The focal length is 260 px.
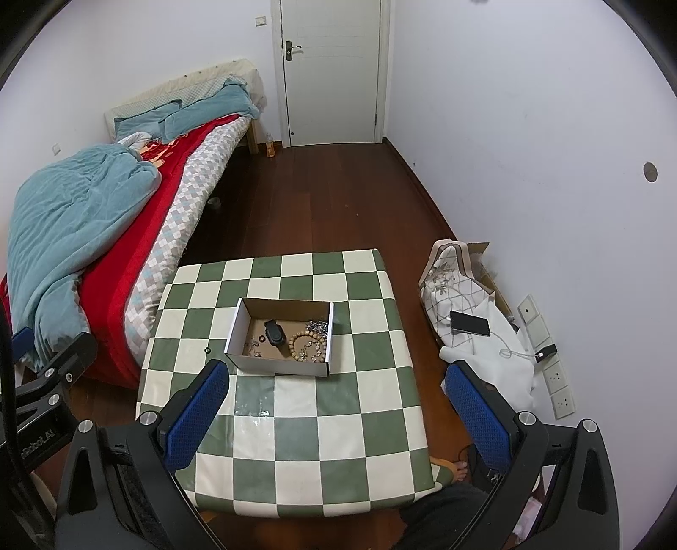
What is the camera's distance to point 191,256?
1276mm

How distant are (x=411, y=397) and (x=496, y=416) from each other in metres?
0.402

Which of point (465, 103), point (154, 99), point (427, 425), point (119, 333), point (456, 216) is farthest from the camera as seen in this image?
point (154, 99)

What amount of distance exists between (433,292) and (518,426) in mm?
843

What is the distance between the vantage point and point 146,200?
756mm

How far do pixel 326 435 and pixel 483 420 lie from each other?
0.382 metres

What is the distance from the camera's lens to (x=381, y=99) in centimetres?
183.9

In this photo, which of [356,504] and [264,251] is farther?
[264,251]

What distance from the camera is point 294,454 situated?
0.367m

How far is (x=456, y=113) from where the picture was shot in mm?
967

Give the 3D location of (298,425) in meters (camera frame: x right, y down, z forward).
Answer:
(-0.065, 0.237, 0.400)

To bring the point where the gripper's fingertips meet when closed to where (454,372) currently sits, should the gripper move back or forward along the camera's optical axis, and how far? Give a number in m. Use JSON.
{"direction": "back", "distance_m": 0.027}

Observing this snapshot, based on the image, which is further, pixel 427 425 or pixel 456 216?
pixel 456 216

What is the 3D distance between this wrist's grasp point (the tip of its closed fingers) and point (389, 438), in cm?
34.9

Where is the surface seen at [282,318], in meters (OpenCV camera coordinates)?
(-0.110, 0.063, 0.523)

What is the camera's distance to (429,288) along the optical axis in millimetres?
869

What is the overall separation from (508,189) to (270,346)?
0.947 meters

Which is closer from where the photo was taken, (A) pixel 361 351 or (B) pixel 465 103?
(A) pixel 361 351

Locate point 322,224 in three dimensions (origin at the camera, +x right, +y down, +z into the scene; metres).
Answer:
(-0.080, -0.352, 1.425)

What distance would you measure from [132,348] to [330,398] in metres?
0.516

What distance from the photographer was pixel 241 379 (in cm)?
44.9

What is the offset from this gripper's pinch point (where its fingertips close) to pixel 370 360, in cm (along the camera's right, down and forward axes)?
(6.4, 10.1, 34.9)

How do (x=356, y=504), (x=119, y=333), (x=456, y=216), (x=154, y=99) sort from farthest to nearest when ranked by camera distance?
(x=154, y=99), (x=456, y=216), (x=119, y=333), (x=356, y=504)

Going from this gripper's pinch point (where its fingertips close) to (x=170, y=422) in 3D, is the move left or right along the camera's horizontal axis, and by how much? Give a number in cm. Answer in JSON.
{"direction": "left", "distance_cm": 5.6}

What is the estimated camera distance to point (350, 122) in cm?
202.3

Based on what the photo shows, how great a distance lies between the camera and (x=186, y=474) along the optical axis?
0.320 m

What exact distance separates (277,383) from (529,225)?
892mm
